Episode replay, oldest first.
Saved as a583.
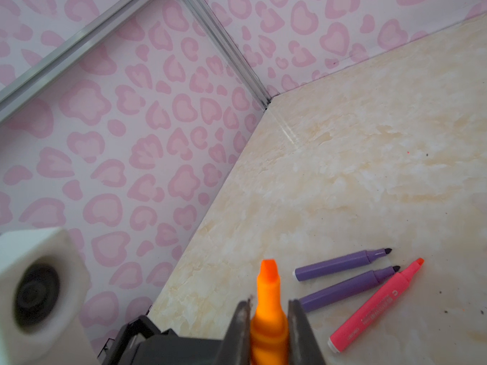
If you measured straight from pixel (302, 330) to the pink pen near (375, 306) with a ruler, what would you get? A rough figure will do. 20 cm
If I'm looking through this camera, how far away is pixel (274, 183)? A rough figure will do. 47 cm
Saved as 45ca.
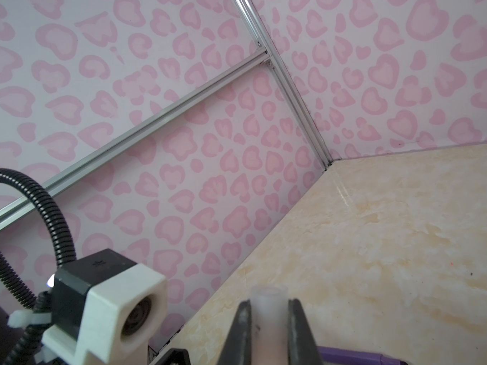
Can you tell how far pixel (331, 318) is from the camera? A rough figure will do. 35 cm
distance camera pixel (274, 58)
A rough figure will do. 73 cm
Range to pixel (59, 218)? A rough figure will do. 17 cm
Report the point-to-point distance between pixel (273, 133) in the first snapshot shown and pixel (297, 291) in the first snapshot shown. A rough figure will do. 39 cm
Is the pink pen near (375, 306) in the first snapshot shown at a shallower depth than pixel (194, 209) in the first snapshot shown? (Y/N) Y
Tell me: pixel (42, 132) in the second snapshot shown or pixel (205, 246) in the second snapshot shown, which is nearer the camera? pixel (42, 132) in the second snapshot shown
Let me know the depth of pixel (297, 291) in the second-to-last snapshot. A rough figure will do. 31 cm
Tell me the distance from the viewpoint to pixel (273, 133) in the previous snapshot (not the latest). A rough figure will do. 61 cm
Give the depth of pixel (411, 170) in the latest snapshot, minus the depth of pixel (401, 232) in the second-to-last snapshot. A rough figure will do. 24 cm
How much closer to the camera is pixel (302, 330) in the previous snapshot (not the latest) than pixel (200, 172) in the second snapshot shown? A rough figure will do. 61 cm
